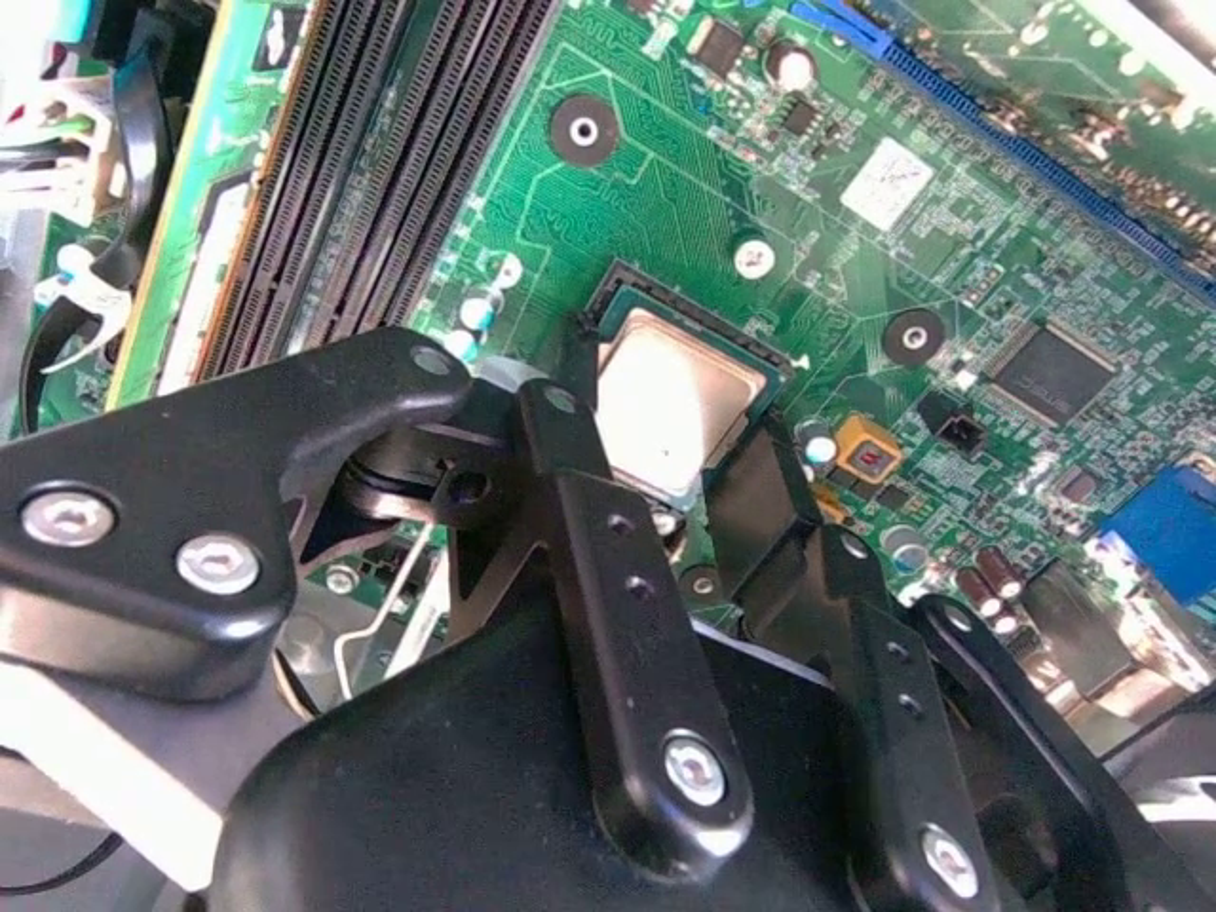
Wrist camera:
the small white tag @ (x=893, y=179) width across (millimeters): 11
